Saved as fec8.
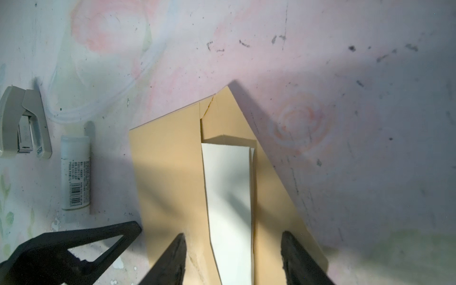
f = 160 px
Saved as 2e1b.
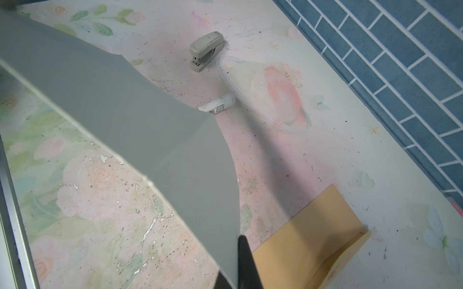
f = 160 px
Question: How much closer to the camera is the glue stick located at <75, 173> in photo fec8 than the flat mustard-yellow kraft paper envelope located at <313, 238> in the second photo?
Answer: 11.1 centimeters.

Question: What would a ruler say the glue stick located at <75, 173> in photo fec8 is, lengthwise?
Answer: Approximately 8.1 centimeters.

